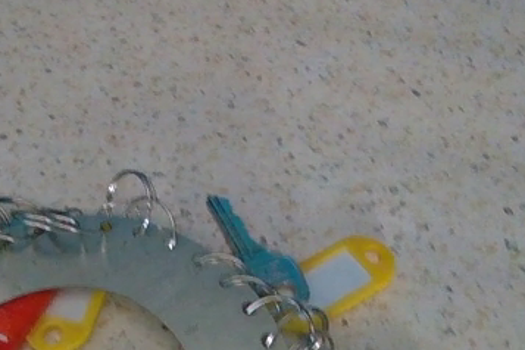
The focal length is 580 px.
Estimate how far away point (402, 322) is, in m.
0.184
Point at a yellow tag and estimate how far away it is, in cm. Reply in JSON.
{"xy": [66, 325], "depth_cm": 18.0}
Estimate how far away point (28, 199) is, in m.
0.212
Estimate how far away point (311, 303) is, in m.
0.187
